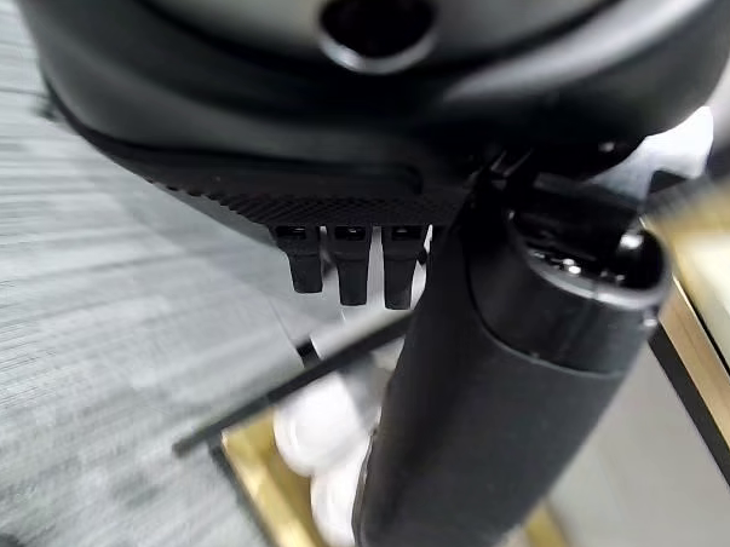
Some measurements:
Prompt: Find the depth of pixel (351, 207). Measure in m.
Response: 0.078 metres.

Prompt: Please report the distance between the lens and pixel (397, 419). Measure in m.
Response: 0.076 metres.

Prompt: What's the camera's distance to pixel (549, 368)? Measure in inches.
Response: 2.1 inches.

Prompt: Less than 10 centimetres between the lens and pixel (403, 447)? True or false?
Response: True.

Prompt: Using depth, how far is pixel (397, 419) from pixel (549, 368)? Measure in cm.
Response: 3.5 centimetres.

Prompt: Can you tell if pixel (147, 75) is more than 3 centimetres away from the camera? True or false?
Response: True.

